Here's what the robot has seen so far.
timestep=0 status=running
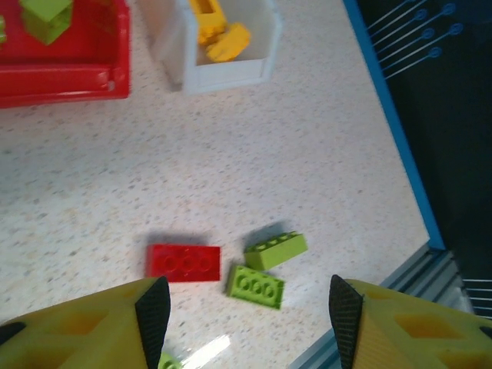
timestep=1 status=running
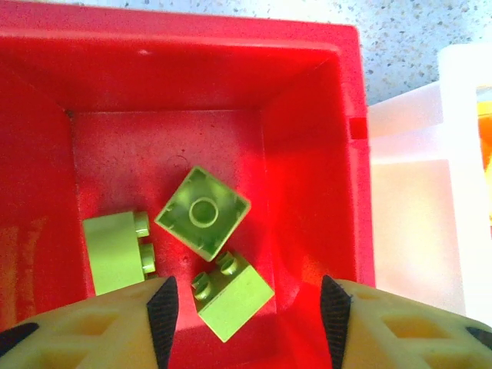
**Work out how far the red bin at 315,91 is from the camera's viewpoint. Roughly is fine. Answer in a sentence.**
In camera coordinates, the red bin at 315,91 has a depth of 110 millimeters.

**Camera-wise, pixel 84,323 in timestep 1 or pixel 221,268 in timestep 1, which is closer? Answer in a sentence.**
Of pixel 84,323 in timestep 1 and pixel 221,268 in timestep 1, the lower depth value goes to pixel 84,323 in timestep 1.

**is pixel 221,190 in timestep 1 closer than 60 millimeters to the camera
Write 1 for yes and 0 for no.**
0

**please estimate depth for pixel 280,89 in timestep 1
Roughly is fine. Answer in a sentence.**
Measured from the camera, pixel 280,89 in timestep 1 is 131 millimeters away.

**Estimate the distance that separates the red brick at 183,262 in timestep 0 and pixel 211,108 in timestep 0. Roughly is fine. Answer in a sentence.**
The actual distance between the red brick at 183,262 in timestep 0 and pixel 211,108 in timestep 0 is close to 174 millimeters.

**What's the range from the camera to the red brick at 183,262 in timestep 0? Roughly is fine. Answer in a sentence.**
From where the picture was taken, the red brick at 183,262 in timestep 0 is about 259 millimeters away.

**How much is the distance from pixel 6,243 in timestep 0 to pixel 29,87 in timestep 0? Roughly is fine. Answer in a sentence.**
The real-world distance between pixel 6,243 in timestep 0 and pixel 29,87 in timestep 0 is approximately 111 millimeters.

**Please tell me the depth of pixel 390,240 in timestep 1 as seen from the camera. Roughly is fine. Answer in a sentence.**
Pixel 390,240 in timestep 1 appears at a camera distance of 164 millimeters.

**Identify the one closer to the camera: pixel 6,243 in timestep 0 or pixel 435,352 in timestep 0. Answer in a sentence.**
Of pixel 435,352 in timestep 0 and pixel 6,243 in timestep 0, the one nearer the lens is pixel 435,352 in timestep 0.

